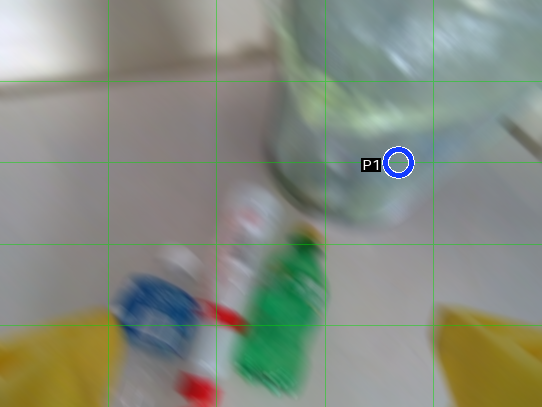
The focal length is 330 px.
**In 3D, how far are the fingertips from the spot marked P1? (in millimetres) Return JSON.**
{"result_mm": 254}

